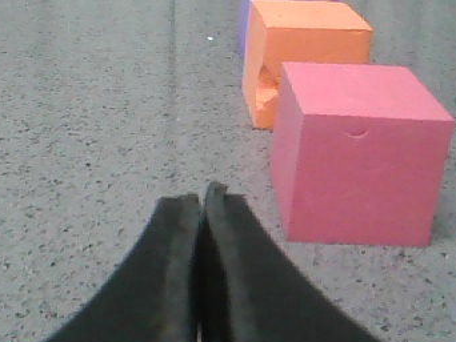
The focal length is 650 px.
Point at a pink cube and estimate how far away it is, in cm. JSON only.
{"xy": [363, 133], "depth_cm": 25.4}
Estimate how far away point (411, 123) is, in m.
0.25
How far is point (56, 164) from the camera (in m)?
0.32
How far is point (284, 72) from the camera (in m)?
0.29
